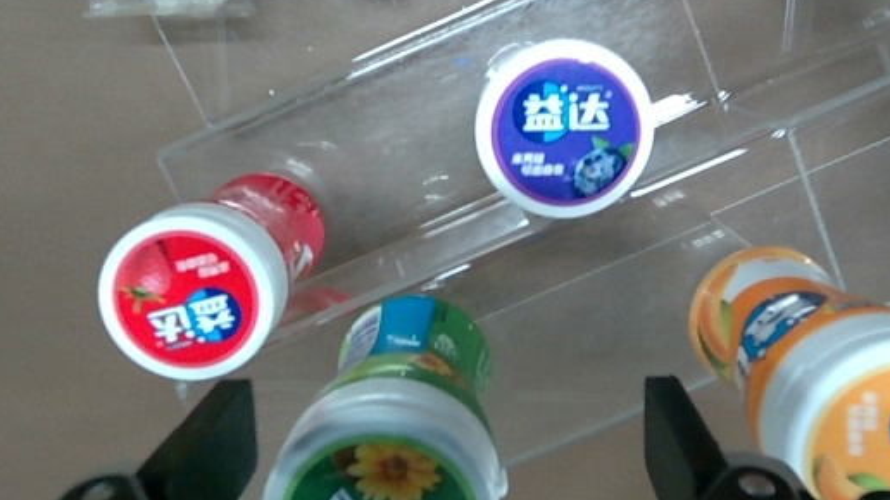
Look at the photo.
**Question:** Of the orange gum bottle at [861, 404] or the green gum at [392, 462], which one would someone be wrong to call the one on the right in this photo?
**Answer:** the green gum

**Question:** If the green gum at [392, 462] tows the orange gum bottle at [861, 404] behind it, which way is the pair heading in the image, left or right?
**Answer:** left

